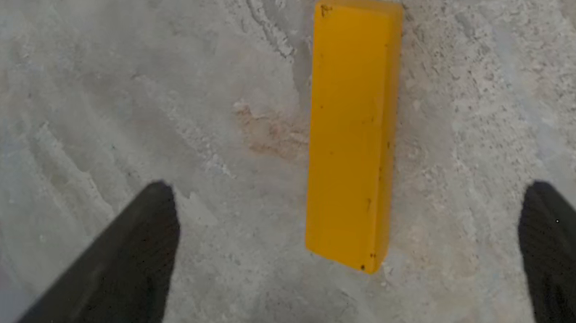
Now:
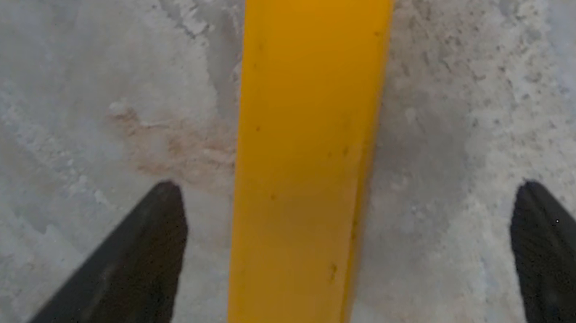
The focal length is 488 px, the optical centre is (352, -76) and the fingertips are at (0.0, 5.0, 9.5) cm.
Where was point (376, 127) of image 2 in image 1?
[396, 114]
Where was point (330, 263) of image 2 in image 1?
[365, 199]
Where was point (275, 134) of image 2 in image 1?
[332, 120]
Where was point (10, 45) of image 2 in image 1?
[176, 66]
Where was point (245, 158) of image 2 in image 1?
[313, 139]
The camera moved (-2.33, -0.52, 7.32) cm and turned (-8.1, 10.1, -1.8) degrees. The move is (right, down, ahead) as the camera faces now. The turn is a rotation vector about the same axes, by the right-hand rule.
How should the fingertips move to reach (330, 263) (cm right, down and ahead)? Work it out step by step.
In image 1: (365, 199)
Lens distortion: small
With the camera's turn undone = (365, 199) rotated by (8.1, -10.1, 1.8) degrees = (273, 116)
Disparity in y = 116 − 263 = -147 px
Pixels from centre = 116 − (-76) = 192 px
Depth = (focal length × move down − pixels from centre × move ahead) ÷ disparity = (488 × (-0.52) − 192 × 7.32) ÷ (-147) = (-253.76 − 1405.44) ÷ (-147) = -1659.2 ÷ (-147) = 11.3 cm
Right of the camera ≈ -0.5 cm
Down from the camera ≈ 7.4 cm
From the fingertips = (right, down, depth) − fingertips = (-0.5, 7.4, 11.3) − (0.0, 5.0, 9.5) = (-0.5, 2.4, 1.8) cm
Between the fingers? no
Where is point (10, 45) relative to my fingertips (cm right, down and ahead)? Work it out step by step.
In image 1: (176, 66)
Lens distortion: small
With the camera's turn undone = (176, 66) rotated by (8.1, -10.1, 1.8) degrees = (75, -5)
Disparity in x = 75 − 10 = 65 px
Pixels from centre = 75 − 352 = -277 px
Depth = (focal length × move right − pixels from centre × move ahead) ÷ disparity = (488 × (-2.33) − (-277) × 7.32) ÷ 65 = (-1137.04 − (-2027.64)) ÷ 65 = 890.6 ÷ 65 = 13.7 cm
Right of the camera ≈ -9.6 cm
Down from the camera ≈ 3.2 cm
From the fingertips = (right, down, depth) − fingertips = (-9.6, 3.2, 13.7) − (0.0, 5.0, 9.5) = (-9.6, -1.8, 4.2) cm
Between the fingers? no
